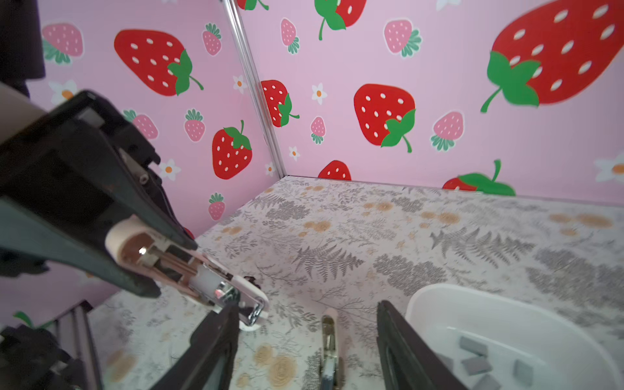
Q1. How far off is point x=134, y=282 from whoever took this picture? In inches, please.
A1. Approximately 4.2 inches.

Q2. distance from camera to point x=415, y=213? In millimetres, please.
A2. Point x=415, y=213 sits about 525 millimetres away.

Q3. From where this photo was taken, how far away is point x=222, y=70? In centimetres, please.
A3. Somewhere near 78.1 centimetres.

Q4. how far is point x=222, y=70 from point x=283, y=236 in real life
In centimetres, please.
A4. Estimated: 60.4 centimetres.

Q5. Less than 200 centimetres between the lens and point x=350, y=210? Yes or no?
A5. Yes.

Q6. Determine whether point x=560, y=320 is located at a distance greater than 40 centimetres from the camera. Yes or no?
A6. No.

